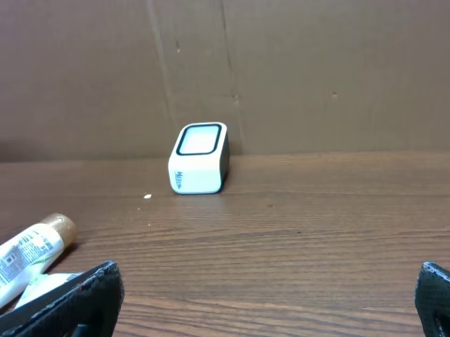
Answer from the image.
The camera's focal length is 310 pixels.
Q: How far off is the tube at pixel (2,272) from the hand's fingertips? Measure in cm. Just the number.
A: 37.8
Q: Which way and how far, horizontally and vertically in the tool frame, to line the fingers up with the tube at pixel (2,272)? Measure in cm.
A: 28.9 left, then 16.9 down
